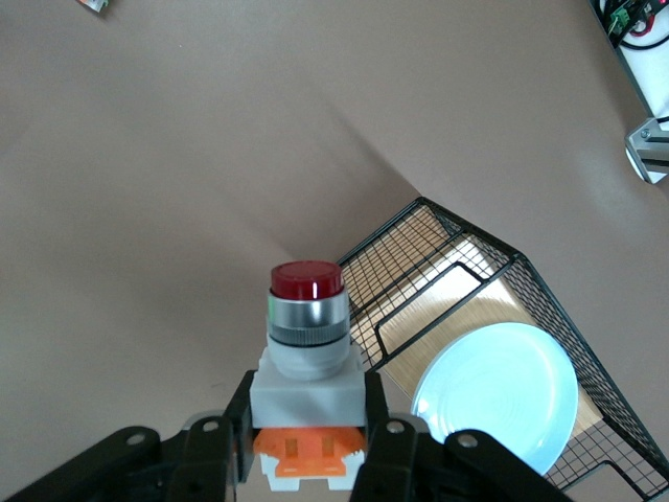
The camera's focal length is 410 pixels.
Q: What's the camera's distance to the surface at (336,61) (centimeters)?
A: Its depth is about 47.0 cm.
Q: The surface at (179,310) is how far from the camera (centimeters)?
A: 54.5 cm.
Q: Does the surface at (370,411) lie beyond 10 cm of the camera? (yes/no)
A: Yes.
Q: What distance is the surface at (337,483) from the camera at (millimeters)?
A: The surface at (337,483) sits about 142 mm away.
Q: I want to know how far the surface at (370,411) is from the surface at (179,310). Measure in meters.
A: About 0.473 m apart.
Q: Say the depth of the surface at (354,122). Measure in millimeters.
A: Maybe 493 mm.
